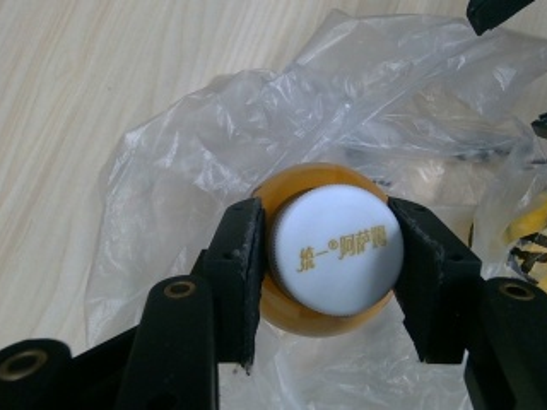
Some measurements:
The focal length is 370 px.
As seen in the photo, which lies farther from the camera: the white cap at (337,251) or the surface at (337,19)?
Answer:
surface at (337,19)
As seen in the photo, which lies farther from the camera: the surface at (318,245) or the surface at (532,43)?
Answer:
surface at (532,43)
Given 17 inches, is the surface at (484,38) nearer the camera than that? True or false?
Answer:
True.
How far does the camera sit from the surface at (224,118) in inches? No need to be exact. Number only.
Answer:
8
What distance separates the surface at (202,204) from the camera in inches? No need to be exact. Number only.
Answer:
9
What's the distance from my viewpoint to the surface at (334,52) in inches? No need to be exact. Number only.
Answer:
8
